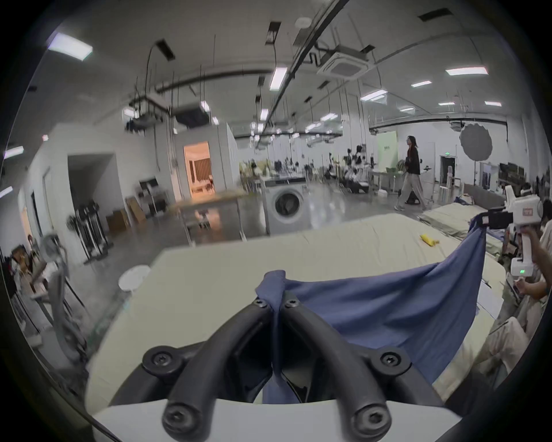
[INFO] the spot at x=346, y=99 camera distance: 18.5 feet
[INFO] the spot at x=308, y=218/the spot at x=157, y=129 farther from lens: The spot at x=157, y=129
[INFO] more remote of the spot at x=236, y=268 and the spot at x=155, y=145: The spot at x=155, y=145
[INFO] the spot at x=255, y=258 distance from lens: 2.8 feet
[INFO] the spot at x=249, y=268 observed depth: 2.5 feet
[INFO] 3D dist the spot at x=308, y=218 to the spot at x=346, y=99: 22.9 feet
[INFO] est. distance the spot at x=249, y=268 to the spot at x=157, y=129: 23.4 feet
